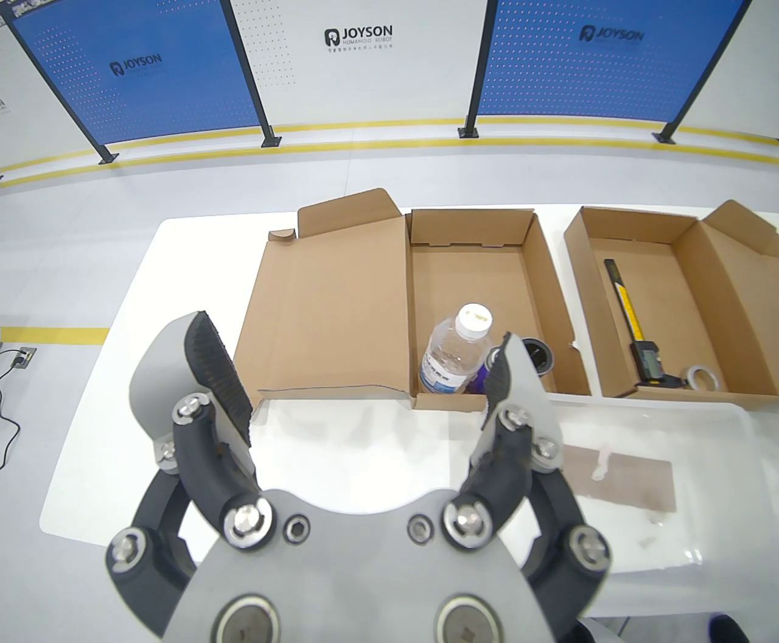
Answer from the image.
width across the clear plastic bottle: 2.3 inches.
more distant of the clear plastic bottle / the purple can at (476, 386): The purple can.
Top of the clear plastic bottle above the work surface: 7.2 inches.
